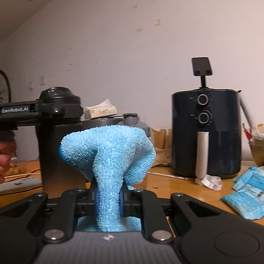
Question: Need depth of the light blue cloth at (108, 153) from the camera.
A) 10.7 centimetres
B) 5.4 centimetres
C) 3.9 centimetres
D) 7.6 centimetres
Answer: A

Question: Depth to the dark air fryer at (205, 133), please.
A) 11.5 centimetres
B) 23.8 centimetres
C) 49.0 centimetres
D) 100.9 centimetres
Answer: C

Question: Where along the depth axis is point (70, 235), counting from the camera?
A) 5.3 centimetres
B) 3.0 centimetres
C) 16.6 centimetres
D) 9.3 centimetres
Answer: A

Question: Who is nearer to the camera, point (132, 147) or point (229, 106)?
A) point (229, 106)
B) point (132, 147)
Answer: B

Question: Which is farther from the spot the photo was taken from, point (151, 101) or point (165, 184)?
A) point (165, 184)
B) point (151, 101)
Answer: B

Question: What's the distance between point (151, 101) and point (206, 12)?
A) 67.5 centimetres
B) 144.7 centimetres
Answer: A

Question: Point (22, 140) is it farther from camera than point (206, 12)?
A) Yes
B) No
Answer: A

